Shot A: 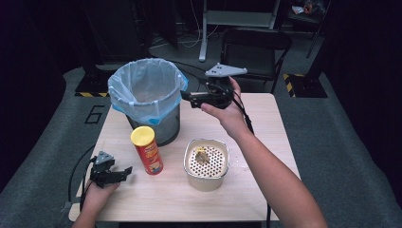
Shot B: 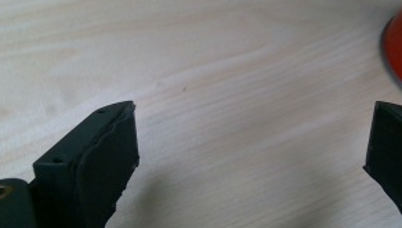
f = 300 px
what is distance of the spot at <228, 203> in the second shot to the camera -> The camera is 106 mm from the spot at <228, 203> in the second shot.
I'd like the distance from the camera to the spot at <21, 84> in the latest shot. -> I'd estimate 131 mm.
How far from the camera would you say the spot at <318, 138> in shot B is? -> Maybe 118 mm.
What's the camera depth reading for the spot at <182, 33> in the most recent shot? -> Approximately 145 mm.
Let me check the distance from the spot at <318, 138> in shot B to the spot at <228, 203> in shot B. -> Roughly 45 mm.
